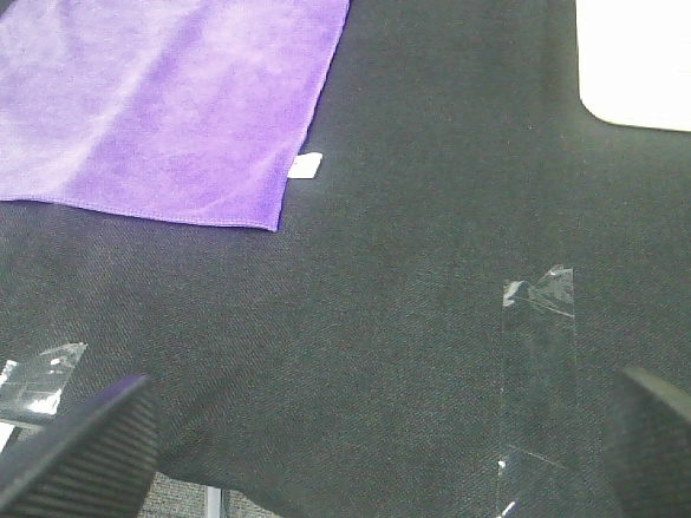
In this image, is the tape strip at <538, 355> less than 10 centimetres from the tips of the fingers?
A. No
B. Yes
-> A
